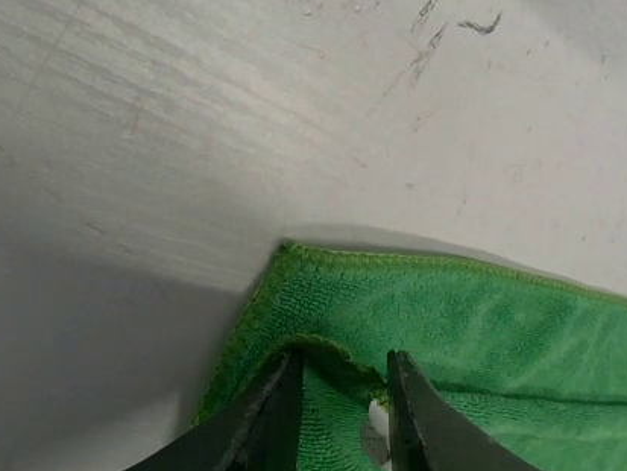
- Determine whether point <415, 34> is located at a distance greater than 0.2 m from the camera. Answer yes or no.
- No
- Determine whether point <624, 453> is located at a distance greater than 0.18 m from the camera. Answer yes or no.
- Yes
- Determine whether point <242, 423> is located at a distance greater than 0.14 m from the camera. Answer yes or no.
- No
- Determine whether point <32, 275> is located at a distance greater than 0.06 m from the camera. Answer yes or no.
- Yes
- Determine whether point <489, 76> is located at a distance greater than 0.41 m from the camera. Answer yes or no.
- No
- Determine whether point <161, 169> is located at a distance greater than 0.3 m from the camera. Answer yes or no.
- No
